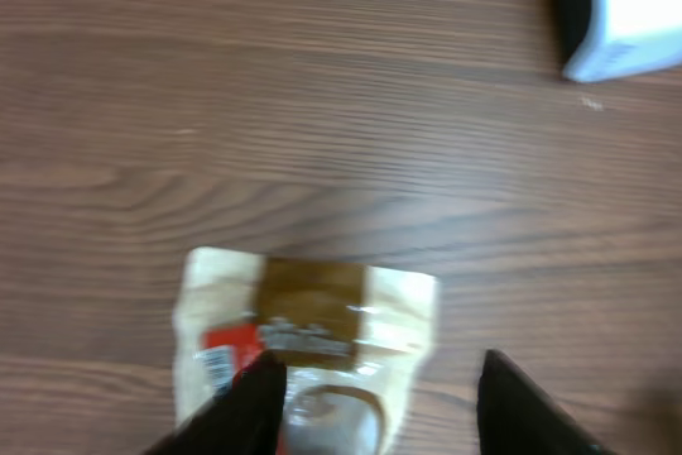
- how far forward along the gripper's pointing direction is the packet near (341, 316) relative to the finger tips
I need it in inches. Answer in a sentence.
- The approach depth from the fingertips to the packet near (341, 316) is about 4.9 inches.
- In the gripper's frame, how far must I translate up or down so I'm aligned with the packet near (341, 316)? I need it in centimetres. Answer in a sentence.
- The gripper's vertical error to the packet near (341, 316), expressed in its own frame, is 8.2 centimetres down.
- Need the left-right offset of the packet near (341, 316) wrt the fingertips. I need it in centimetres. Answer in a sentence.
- The left/right gap between the gripper fingers and the packet near (341, 316) measures 2.0 centimetres to the left.
